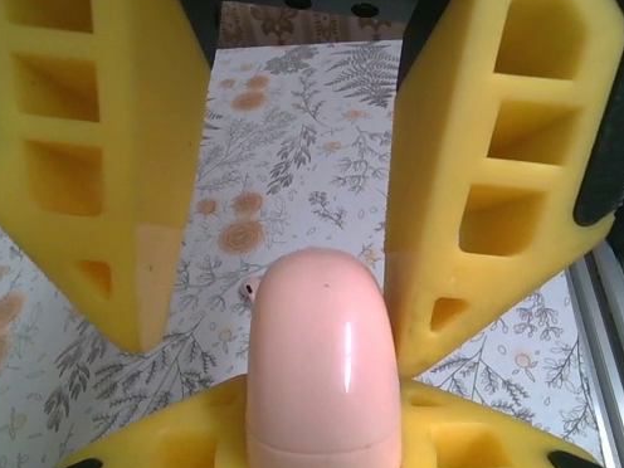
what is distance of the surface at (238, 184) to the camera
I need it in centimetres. 47.1 centimetres
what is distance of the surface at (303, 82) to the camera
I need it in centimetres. 58.4 centimetres
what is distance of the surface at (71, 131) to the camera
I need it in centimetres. 6.3 centimetres
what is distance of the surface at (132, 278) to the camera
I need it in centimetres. 7.0 centimetres
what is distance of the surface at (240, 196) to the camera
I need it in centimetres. 45.9 centimetres
